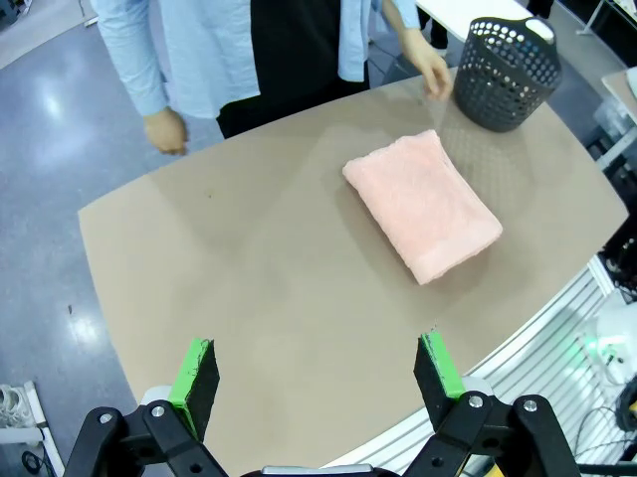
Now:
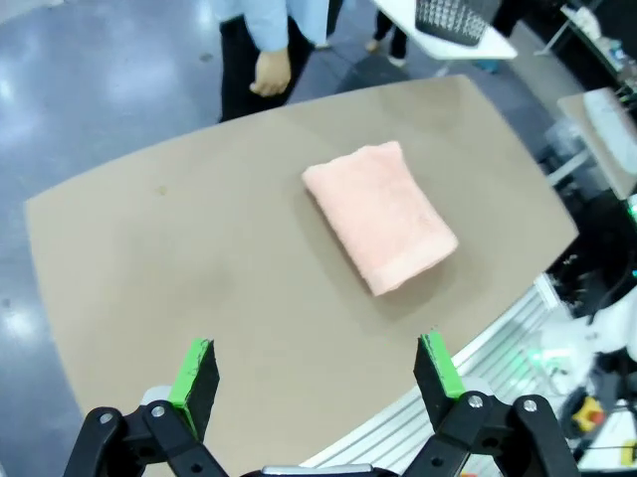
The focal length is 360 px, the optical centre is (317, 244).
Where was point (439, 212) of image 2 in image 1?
[484, 198]
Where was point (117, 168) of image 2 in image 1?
[165, 175]
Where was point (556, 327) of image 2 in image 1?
[612, 313]
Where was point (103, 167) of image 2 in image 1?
[151, 175]
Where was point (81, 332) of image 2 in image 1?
[134, 329]
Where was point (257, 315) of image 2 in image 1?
[303, 308]
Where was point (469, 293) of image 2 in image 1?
[517, 280]
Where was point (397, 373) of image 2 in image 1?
hidden
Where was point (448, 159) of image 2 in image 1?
[491, 145]
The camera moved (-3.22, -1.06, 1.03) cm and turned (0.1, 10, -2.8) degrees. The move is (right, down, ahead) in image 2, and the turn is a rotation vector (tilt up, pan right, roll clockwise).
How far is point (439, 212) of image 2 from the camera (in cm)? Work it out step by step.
Same point in image 1: (484, 198)
Lens distortion: too large to triangulate
Estimated depth ~ 71.9 cm
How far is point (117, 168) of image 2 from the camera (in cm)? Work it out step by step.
Same point in image 1: (165, 175)
Lens distortion: too large to triangulate
Estimated depth ~ 56.6 cm
